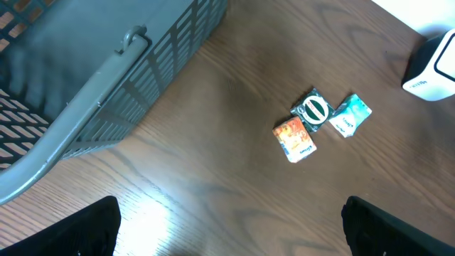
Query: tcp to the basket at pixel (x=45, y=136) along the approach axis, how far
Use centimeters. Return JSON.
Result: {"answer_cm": 7.4}
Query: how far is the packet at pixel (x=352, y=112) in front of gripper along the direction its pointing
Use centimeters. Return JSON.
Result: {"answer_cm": 34.9}
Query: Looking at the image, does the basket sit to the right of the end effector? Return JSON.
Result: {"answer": false}
